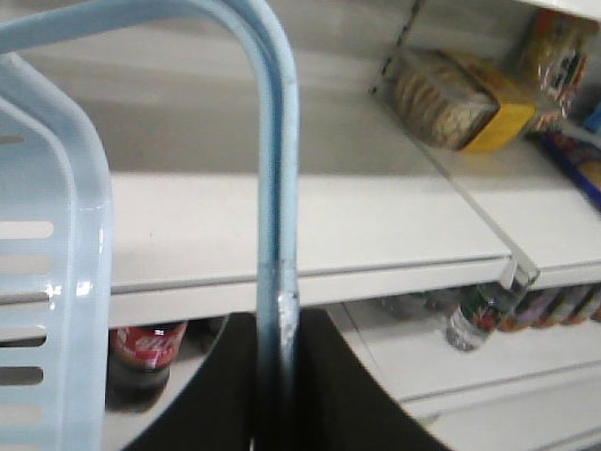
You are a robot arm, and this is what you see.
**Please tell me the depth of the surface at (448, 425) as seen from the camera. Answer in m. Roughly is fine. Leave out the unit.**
1.16

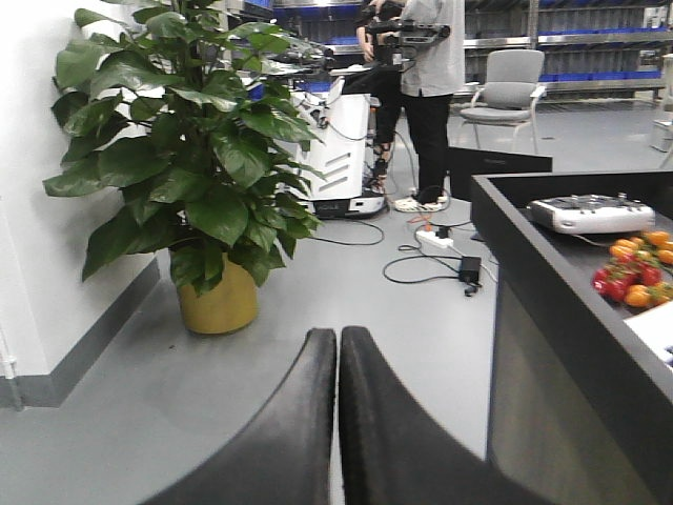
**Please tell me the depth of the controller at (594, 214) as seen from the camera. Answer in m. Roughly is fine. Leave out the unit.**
0.87

